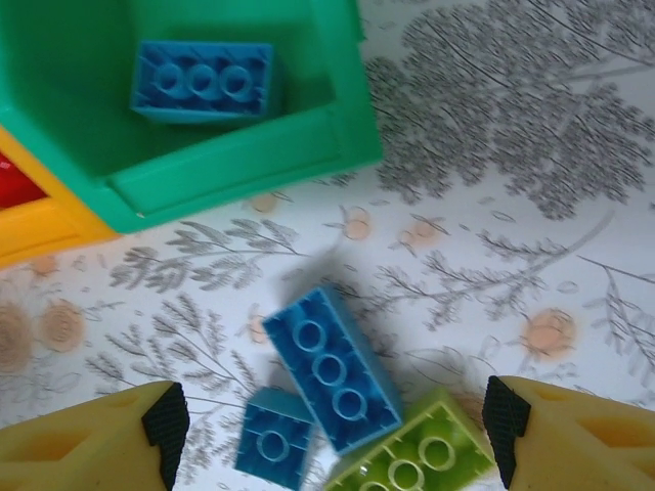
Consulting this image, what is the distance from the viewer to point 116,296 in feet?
0.703

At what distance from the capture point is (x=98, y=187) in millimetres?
156

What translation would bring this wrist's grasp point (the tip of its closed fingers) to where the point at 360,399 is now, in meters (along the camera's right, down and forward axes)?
(0.012, 0.030, 0.076)

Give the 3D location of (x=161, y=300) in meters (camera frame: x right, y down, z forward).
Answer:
(-0.088, 0.029, 0.208)

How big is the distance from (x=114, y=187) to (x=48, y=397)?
14.8 centimetres

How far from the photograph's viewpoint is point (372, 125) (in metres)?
0.142

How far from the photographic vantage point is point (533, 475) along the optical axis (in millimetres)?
73

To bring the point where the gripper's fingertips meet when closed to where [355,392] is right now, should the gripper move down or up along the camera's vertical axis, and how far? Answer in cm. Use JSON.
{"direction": "down", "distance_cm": 2.5}

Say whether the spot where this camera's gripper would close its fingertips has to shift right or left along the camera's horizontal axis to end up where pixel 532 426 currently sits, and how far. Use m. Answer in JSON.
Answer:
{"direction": "right", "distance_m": 0.036}

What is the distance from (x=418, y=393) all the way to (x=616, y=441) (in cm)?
11.3

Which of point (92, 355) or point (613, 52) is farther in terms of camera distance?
point (92, 355)

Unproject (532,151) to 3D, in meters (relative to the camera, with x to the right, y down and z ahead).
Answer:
(0.085, -0.039, 0.167)

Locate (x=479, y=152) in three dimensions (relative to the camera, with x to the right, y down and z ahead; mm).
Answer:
(64, -40, 172)

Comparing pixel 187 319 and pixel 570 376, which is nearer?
pixel 570 376

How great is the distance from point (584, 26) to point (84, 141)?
0.678 ft

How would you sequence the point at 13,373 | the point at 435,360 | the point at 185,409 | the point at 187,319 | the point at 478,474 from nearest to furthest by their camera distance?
the point at 185,409 → the point at 478,474 → the point at 435,360 → the point at 187,319 → the point at 13,373

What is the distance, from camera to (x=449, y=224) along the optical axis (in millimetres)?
175

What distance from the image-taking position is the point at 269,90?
0.548ft

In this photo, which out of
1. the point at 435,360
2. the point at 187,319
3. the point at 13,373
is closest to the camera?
the point at 435,360

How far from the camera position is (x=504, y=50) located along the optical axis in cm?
16.9

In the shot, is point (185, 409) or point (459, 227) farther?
point (459, 227)

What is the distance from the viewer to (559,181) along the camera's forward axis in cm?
16.5

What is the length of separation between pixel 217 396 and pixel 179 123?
0.447 feet

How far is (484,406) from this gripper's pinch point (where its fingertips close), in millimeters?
36

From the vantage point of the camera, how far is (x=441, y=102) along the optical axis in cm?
17.5

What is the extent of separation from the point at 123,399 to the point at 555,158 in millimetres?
174

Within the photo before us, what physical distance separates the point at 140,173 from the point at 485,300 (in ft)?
0.496
